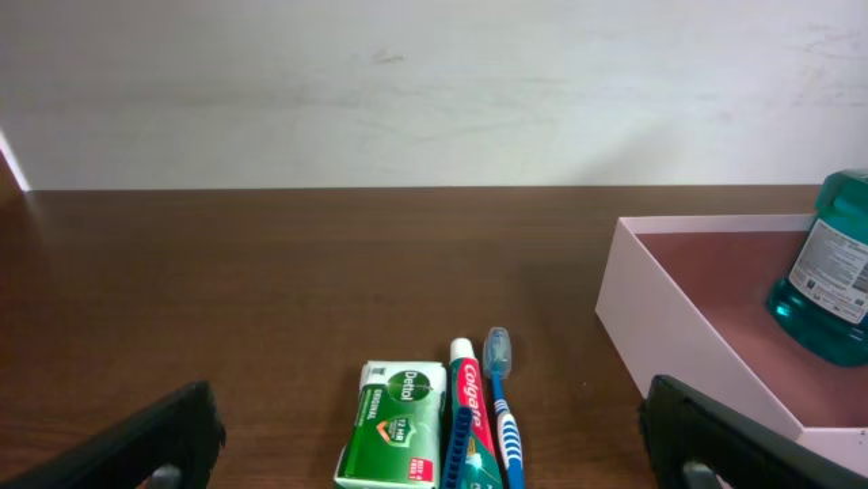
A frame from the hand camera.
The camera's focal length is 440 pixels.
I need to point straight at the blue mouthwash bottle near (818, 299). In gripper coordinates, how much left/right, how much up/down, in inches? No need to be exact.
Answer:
right 11 inches / down 4 inches
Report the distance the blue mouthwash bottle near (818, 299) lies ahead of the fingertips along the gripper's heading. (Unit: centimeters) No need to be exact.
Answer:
21 centimeters
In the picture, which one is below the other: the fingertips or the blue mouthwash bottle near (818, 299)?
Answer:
the fingertips
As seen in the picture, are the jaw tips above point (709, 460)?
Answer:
yes
